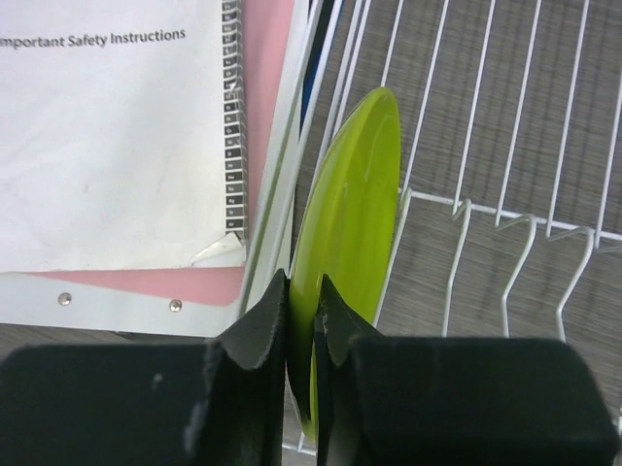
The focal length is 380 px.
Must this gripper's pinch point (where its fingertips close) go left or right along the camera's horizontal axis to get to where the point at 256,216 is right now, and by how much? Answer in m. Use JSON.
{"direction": "left", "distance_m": 0.033}

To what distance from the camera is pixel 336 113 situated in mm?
266

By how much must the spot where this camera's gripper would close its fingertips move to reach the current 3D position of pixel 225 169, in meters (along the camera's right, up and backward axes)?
(-0.052, 0.061, -0.098)

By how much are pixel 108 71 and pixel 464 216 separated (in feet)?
0.860

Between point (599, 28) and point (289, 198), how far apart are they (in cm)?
24.8

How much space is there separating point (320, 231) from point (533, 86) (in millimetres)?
233

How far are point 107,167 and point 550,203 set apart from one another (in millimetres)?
298

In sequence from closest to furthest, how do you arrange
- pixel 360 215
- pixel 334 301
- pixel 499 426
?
pixel 499 426 → pixel 334 301 → pixel 360 215

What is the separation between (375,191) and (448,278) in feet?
0.300

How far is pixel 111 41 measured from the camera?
260 mm

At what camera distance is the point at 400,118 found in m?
0.266

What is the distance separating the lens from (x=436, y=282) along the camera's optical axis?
0.255 m

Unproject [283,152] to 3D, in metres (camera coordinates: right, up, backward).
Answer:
(-0.020, 0.056, -0.260)

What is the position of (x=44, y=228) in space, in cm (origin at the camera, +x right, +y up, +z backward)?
(-17.5, 0.4, -24.6)

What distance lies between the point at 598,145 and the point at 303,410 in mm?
271

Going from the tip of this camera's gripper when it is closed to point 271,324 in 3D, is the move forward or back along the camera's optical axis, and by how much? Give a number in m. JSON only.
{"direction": "back", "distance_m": 0.058}

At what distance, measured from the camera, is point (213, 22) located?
255mm

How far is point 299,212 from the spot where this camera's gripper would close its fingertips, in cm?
11.7

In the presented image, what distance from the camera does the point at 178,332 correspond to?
0.244m

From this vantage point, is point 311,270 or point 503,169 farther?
point 503,169

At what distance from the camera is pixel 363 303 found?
21.8 centimetres

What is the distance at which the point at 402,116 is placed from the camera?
0.873ft

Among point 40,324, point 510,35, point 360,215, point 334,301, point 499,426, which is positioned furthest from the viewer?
point 510,35

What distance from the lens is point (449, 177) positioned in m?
0.261

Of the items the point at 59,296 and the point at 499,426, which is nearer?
the point at 499,426

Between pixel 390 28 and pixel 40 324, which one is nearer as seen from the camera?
pixel 40 324

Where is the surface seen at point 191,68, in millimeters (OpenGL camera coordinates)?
(-81, 112, -255)
